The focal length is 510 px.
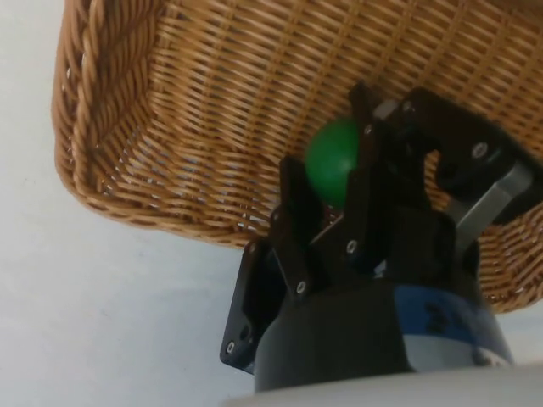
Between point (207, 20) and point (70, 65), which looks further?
point (207, 20)

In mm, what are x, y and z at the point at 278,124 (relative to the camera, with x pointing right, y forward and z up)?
(3, 293, 50)

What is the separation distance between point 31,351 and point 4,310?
0.197 feet

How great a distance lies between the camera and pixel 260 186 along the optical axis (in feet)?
0.999

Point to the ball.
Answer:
(327,161)

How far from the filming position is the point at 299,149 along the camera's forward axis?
30.4 centimetres

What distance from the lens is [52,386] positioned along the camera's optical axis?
1.654ft

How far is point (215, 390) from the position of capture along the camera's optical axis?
0.514m

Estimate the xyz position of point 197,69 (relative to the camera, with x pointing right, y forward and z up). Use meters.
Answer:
(-0.040, 0.269, 0.074)

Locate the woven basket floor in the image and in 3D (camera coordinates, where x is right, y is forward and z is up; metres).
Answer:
(169,103), at (-0.056, 0.281, 0.059)

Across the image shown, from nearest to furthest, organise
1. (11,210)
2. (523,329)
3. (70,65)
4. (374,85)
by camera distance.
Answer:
(70,65), (374,85), (11,210), (523,329)

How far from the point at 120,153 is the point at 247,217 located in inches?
3.01

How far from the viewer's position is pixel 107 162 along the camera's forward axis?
0.265m

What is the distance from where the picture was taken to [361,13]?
25.4 centimetres

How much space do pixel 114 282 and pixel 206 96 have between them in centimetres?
19.0

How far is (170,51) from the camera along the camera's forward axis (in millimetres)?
260

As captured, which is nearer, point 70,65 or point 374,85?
point 70,65

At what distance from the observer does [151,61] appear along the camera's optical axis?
0.262 meters

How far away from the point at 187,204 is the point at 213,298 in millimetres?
148
